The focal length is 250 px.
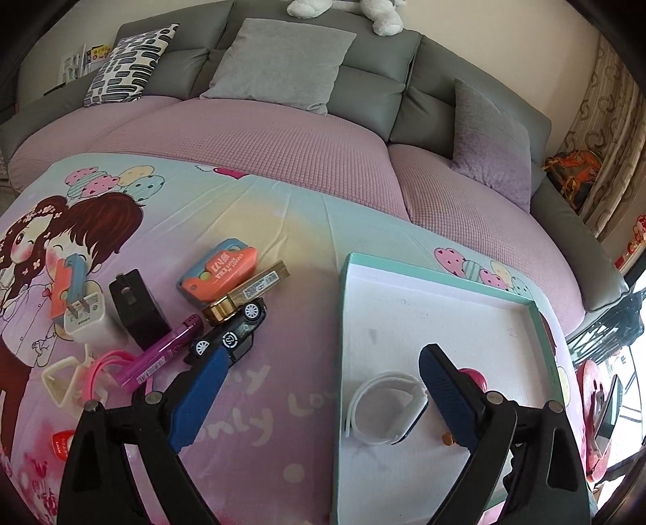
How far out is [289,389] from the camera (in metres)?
0.165

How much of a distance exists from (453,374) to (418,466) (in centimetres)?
12.2

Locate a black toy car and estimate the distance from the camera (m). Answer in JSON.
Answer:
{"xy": [228, 334], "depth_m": 0.150}

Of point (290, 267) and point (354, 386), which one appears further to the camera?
point (290, 267)

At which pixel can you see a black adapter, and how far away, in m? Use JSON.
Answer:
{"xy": [135, 307], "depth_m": 0.122}

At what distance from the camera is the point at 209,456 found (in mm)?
119

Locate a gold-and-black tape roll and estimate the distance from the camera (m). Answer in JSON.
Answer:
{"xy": [219, 308], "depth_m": 0.158}

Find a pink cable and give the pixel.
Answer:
(105, 363)

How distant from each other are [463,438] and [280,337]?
149 millimetres

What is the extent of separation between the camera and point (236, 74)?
0.521 m

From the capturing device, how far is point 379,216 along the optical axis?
0.334 metres

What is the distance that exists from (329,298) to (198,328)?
0.115 metres

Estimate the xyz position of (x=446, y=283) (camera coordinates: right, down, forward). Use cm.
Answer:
(13.4, 0.6, 24.2)

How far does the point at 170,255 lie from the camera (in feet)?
0.661

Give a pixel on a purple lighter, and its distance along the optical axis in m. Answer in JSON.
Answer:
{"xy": [165, 349], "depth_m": 0.136}

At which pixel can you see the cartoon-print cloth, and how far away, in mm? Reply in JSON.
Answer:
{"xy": [282, 226], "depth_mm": 262}

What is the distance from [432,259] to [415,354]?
0.146m

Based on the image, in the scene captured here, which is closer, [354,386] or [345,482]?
[345,482]

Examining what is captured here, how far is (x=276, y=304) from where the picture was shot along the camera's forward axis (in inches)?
8.07

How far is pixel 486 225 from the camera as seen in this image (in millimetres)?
439

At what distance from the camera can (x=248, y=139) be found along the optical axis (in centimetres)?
39.7

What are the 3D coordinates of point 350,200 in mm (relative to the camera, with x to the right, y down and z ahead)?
(45, -123, 376)
